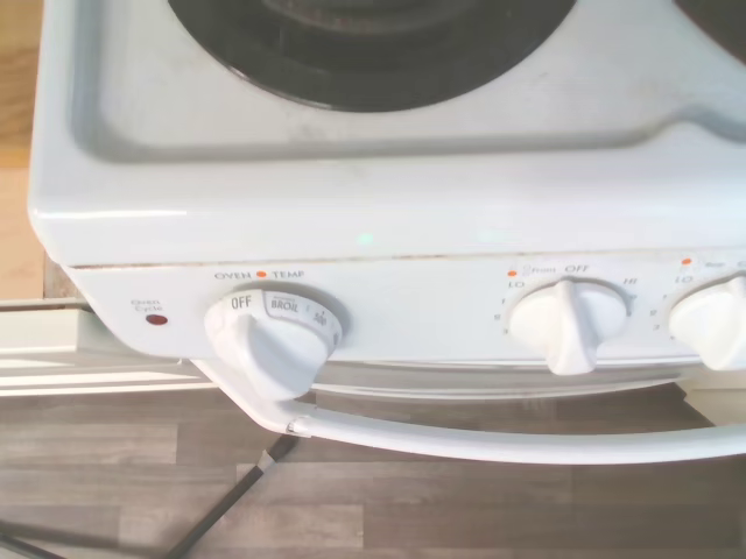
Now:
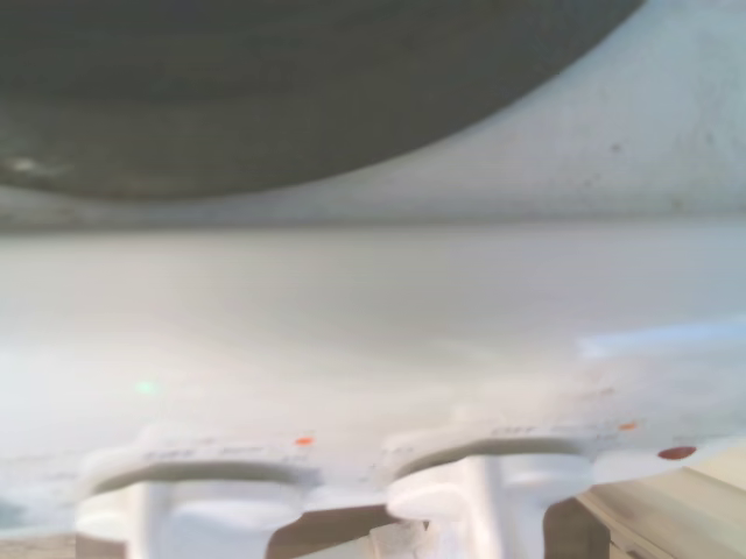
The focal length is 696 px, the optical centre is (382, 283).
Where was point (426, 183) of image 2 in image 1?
out of view
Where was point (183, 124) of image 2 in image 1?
out of view
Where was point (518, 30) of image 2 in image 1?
out of view
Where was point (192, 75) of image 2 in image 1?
out of view
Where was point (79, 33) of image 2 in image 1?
out of view
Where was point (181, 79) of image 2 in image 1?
out of view
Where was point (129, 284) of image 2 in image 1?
out of view
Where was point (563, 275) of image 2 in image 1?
out of view
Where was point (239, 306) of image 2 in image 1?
out of view
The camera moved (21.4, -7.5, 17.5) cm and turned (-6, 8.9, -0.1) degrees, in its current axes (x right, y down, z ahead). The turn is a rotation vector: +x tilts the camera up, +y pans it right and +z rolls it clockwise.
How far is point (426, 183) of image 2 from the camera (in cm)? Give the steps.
Match in image 1: out of view, so can't triangulate
Estimated depth ≈ 12.2 cm
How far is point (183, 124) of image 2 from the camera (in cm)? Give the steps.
Match in image 1: out of view, so can't triangulate
Estimated depth ≈ 11.0 cm
